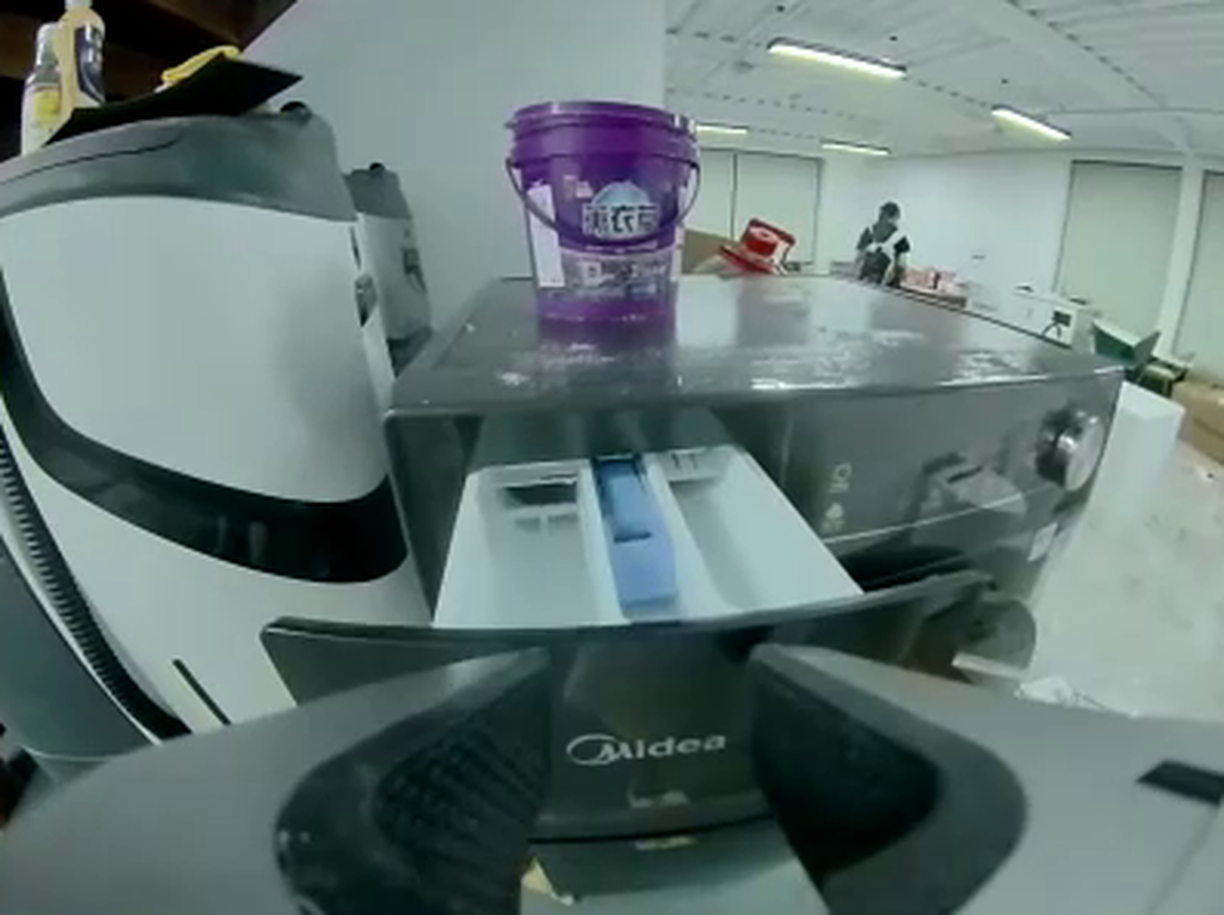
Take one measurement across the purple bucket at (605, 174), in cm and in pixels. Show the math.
Actual span ≈ 13.9 cm
Edges: (525, 214), (685, 214)
Apparent span = 685 − 525 = 160 px
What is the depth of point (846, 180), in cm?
609.0
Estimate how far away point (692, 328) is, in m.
0.378
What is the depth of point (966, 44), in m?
2.690
